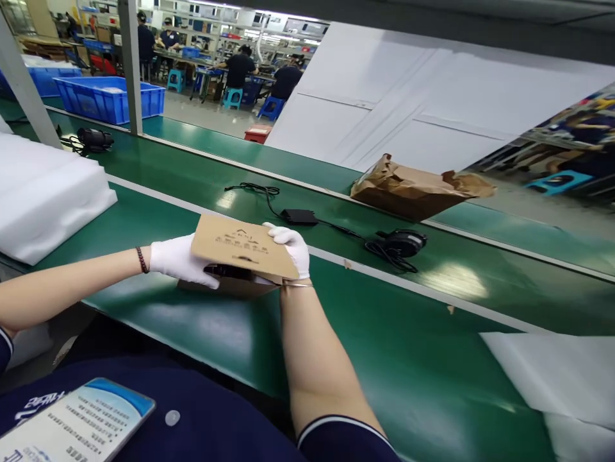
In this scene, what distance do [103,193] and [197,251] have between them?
1.261ft

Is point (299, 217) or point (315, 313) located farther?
point (299, 217)

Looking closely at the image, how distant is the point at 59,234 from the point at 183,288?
0.318 m

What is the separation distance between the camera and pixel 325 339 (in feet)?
1.169

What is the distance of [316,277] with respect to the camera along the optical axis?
1.963ft

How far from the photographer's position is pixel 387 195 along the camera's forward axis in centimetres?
104.0

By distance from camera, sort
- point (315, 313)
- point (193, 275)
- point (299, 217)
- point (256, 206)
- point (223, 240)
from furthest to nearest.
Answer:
point (256, 206)
point (299, 217)
point (315, 313)
point (223, 240)
point (193, 275)

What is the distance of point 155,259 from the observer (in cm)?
21.7

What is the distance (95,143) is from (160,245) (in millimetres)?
760

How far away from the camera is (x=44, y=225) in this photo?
19.7cm

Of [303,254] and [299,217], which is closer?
[303,254]

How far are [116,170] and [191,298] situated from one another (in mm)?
868

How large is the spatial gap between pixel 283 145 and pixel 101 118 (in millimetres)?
1352

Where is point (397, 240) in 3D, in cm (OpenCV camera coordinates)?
(22.2, 3.4, 77.7)

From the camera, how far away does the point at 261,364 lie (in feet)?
1.331

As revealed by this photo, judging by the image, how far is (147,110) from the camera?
32.54 inches

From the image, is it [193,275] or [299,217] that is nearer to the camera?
[193,275]

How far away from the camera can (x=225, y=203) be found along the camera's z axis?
2761 millimetres

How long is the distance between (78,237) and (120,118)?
2.942ft

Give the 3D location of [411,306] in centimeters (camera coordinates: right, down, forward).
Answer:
(21.8, 24.2, 68.3)

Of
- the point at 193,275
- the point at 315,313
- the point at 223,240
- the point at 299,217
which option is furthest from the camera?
the point at 299,217

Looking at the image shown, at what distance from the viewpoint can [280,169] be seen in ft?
6.057

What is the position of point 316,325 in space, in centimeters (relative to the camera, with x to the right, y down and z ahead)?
(1.2, 19.4, 36.6)
